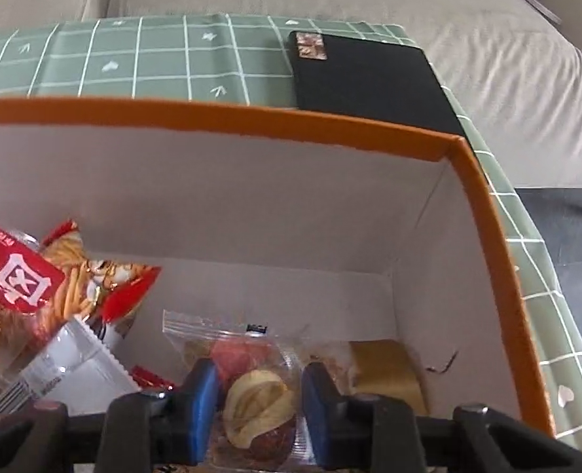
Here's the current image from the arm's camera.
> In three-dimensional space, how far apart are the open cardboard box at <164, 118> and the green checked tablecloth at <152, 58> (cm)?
25.9 cm
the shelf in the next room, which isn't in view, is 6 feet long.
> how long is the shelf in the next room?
the shelf in the next room is 6 feet long.
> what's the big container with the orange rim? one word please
box
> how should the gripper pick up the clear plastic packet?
gently, so it doesn't get crushed
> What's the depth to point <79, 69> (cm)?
40.3 cm
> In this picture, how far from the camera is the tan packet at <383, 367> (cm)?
24.5 cm
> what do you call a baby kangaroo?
a joey
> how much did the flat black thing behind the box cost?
the photo can't show what it cost, so i can't tell.
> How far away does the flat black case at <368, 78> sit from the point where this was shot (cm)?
42.9 cm
